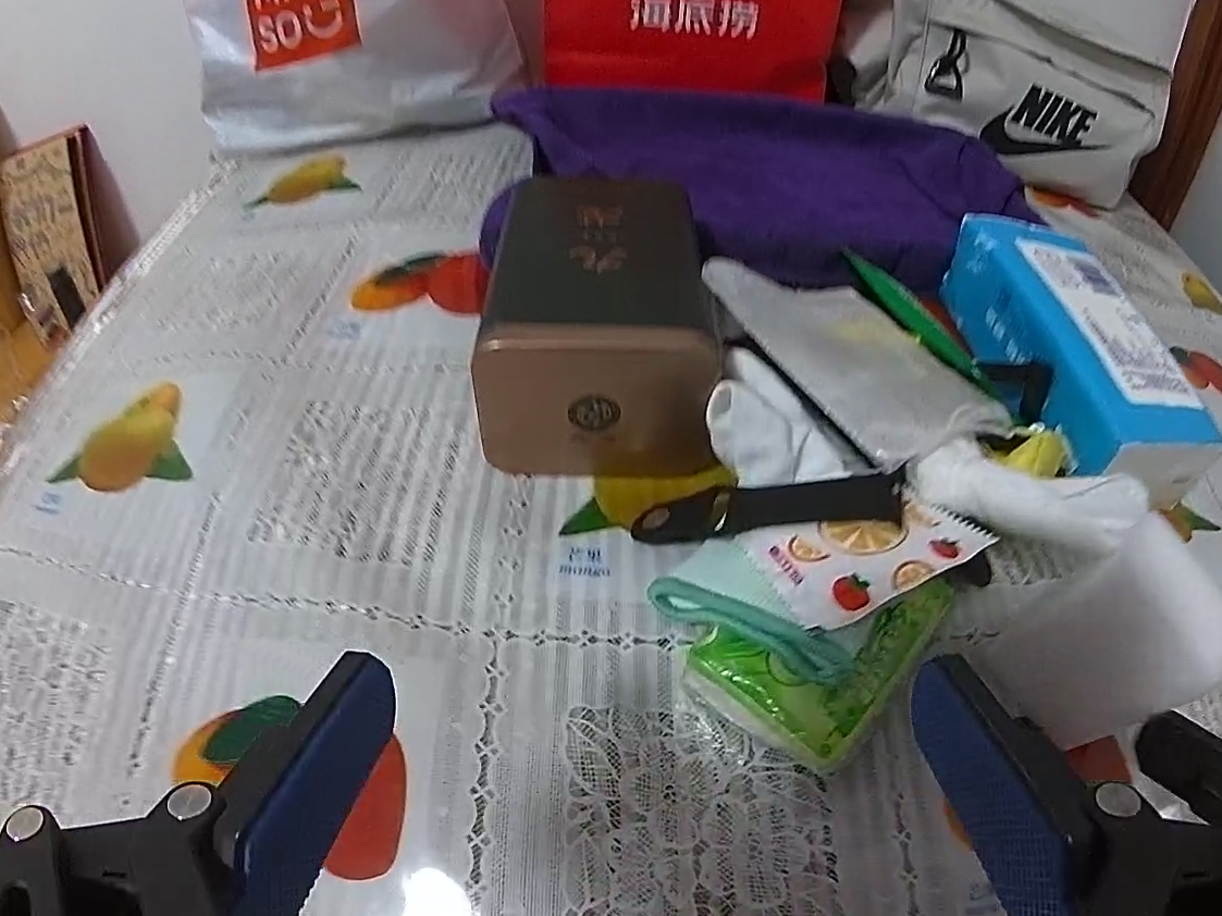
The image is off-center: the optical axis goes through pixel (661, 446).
Prompt: Camera-frame coordinates of the white sponge (x right, y down, z forward), in m?
Response: (0.130, 0.041, 0.150)

Prompt: Where would the green tissue pack be in the camera's coordinate system (x right, y down, z forward)? Give x, y, z in m.
Response: (0.041, 0.055, 0.173)

Prompt: Relative to the camera, what is the 3D location of the silver pouch? Give three values in m along the axes x right, y down, z forward.
Response: (0.070, -0.040, 0.230)

Prompt: Provide the 3D position vector of the fruit-print packet in the camera's frame, axes x right, y down, z forward, in m.
Response: (0.059, 0.027, 0.182)

